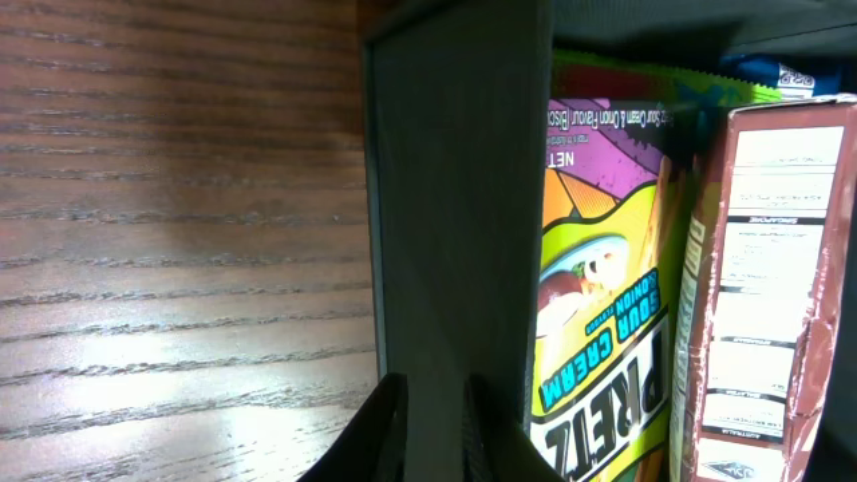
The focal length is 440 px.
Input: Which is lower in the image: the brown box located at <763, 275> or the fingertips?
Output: the fingertips
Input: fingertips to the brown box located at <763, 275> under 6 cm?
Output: no
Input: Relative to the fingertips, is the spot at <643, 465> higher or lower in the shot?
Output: lower
